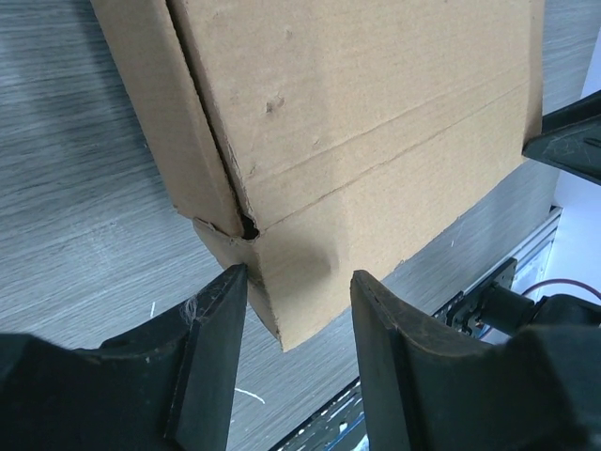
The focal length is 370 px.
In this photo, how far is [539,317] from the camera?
1.596ft

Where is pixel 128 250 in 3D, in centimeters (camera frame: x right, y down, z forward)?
(-9.1, 1.2, 19.3)

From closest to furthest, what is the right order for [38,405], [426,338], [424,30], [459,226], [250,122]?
[38,405], [426,338], [250,122], [424,30], [459,226]

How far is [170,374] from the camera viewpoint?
0.07 metres

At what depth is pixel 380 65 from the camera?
0.501 ft

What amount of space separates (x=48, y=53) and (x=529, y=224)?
0.69 metres

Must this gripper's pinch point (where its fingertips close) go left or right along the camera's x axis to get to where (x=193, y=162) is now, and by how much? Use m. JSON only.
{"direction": "left", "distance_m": 0.036}

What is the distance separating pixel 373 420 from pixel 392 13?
151 mm

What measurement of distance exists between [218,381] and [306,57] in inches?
4.25

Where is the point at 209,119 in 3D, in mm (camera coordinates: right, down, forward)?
(-29, -34, 116)

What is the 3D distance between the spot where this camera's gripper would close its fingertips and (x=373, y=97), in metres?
0.08

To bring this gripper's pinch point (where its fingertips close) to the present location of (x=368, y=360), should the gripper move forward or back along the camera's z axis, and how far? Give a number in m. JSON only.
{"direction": "back", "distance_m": 0.042}

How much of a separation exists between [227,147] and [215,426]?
81 millimetres

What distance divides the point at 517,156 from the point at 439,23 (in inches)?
5.26

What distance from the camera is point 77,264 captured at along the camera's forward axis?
0.586 ft

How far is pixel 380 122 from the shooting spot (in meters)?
0.16

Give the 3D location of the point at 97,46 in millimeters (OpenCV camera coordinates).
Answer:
(-87, -77, 155)

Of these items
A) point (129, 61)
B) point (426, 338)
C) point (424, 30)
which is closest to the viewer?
point (426, 338)

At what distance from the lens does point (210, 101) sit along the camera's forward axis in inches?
4.41

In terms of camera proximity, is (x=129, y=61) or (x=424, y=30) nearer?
(x=129, y=61)

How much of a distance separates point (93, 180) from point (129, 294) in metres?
0.07

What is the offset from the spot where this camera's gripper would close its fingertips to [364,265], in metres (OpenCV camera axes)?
(0.032, 0.001, 0.022)

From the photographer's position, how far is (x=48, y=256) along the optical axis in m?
0.17

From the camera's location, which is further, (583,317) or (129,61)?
(583,317)

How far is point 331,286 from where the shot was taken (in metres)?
0.16

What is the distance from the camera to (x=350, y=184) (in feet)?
0.51
